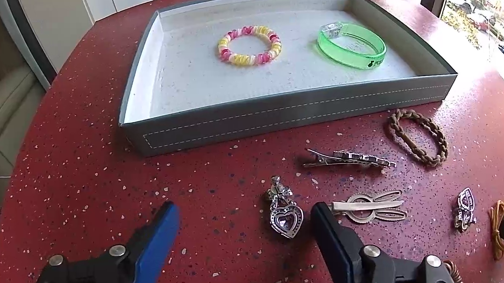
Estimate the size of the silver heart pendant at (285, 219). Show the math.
True span ≈ 1.8 cm
Edge pixels: (278, 232), (294, 204)
Span in the image = sqrt((294 - 278)^2 + (232 - 204)^2) = 32 px
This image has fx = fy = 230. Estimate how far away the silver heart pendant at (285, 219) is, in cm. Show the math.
Depth = focal length * true span / span in the image = 230 * 1.8 / 32 = 12.9 cm
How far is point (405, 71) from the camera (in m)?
0.186
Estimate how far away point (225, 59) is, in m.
0.205
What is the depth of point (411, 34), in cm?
18.5
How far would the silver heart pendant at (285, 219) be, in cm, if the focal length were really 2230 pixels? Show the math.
Depth = focal length * true span / span in the image = 2230 * 1.8 / 32 = 125.4 cm
